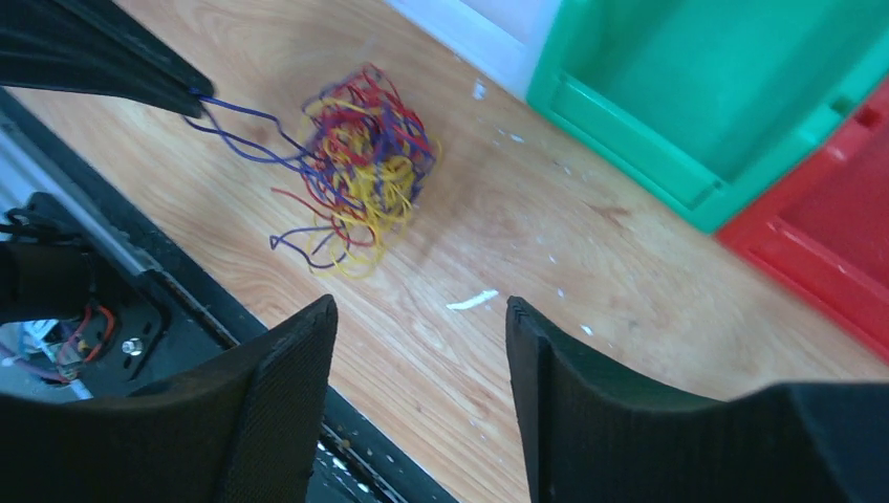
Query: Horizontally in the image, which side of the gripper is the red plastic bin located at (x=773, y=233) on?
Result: right
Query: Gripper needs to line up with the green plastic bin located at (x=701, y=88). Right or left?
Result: right
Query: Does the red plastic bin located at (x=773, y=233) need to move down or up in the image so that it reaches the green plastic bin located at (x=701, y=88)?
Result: up
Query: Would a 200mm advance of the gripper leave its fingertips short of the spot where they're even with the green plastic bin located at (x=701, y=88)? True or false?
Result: False
